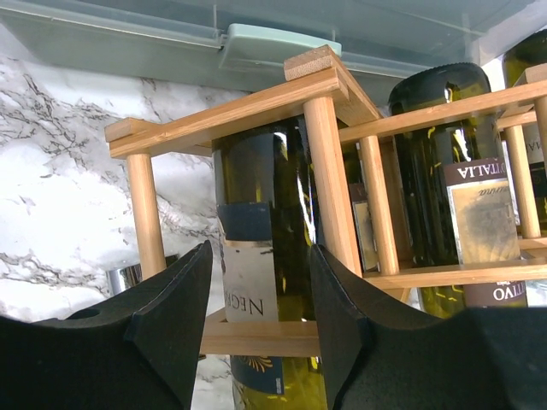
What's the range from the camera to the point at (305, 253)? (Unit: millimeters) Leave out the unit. 155
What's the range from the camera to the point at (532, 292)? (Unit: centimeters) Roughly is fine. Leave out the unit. 51
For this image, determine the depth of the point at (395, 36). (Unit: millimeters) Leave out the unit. 290
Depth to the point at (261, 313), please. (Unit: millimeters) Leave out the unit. 162
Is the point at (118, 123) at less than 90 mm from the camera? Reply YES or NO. NO.
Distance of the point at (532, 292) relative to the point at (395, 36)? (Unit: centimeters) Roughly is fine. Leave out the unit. 45
